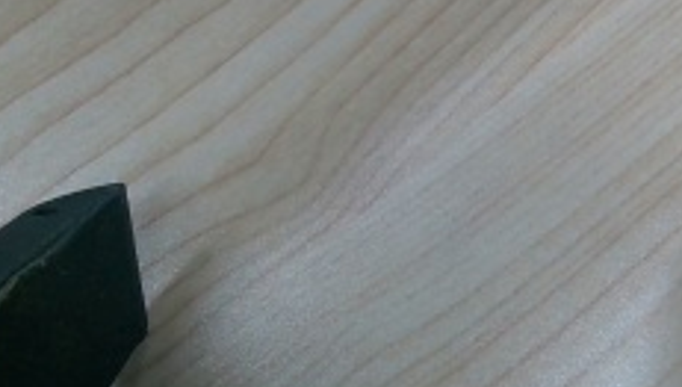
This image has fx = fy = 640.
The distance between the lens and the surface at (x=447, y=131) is 121 mm.
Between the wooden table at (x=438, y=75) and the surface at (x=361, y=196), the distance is 30 mm.
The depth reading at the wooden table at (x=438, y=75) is 126 mm.
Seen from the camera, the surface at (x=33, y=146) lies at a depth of 126 mm.
